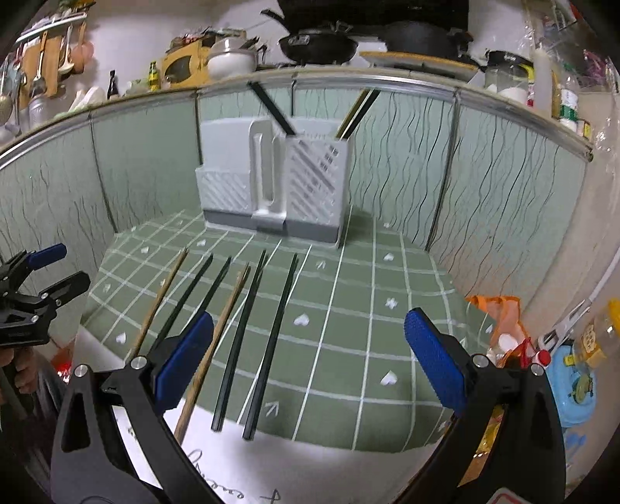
| the mat located at (368, 310) vs the utensil holder located at (271, 186) farther | the utensil holder |
| point (213, 290) vs point (431, 73) nearer | point (213, 290) |
| closer: point (238, 439) or point (463, 350) | point (463, 350) |
| sensor-to-point (424, 243) distance | 632 millimetres |
| point (460, 346) compared to point (408, 102), nearer | point (460, 346) |
| point (463, 350) / the utensil holder located at (271, 186) distance | 316 millimetres |
